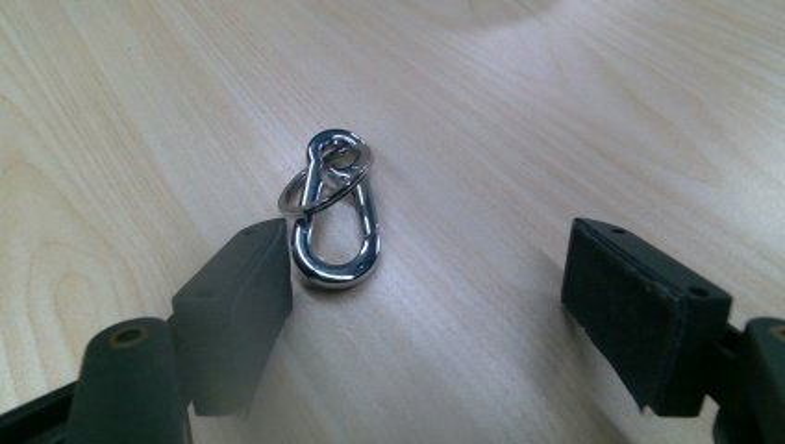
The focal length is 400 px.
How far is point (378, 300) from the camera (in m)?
0.11
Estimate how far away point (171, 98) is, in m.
0.14
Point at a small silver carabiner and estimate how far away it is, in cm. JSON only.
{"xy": [336, 143], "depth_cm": 12.3}
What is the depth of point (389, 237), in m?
0.12
